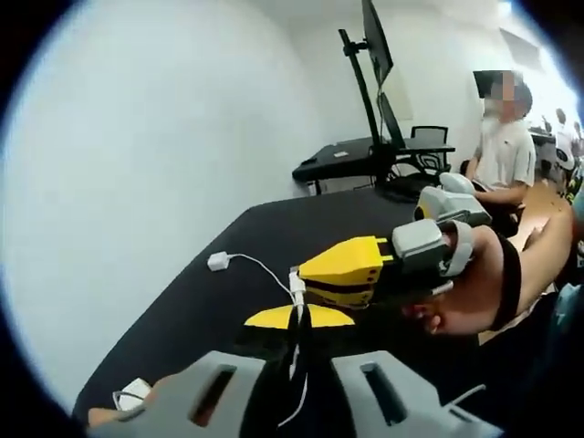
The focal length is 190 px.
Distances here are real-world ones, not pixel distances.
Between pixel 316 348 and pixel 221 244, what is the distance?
0.590 m

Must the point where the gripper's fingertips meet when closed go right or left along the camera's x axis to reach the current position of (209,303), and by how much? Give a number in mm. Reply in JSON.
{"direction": "left", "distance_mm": 180}

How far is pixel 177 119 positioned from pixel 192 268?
496mm

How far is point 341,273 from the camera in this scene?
0.106 m

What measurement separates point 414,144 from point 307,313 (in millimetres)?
836

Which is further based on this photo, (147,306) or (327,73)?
(327,73)

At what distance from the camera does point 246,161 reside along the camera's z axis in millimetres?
844

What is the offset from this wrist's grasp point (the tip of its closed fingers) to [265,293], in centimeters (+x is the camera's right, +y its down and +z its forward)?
(-5.3, 8.9, 22.0)

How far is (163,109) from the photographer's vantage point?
44.0 centimetres

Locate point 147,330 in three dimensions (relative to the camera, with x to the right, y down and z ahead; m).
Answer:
(-0.350, 0.263, 0.295)

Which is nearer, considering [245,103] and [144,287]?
[144,287]

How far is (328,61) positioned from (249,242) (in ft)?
7.193

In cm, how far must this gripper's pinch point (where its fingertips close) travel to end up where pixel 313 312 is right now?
3.3

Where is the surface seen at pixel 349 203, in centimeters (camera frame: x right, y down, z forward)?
(16.5, -4.8, 57.8)

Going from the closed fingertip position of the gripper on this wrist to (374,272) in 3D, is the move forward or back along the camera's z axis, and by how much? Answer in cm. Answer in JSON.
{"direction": "back", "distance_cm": 2.2}

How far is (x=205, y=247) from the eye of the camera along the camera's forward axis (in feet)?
1.993

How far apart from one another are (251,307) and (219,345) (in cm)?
9.4

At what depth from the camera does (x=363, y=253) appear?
107 millimetres

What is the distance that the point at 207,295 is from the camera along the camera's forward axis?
14.97 inches

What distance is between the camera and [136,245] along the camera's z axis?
38.1 centimetres

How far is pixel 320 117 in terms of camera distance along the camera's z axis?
1.995m

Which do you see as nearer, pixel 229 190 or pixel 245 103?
pixel 229 190

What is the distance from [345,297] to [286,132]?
1268 mm

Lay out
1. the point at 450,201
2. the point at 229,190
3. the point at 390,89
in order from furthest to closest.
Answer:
the point at 390,89, the point at 229,190, the point at 450,201

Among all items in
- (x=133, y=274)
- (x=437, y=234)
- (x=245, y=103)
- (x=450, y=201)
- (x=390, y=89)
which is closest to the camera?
(x=437, y=234)

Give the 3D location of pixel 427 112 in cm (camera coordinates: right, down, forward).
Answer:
(147.6, -119.5, 152.6)

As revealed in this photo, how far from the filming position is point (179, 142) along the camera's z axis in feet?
1.694
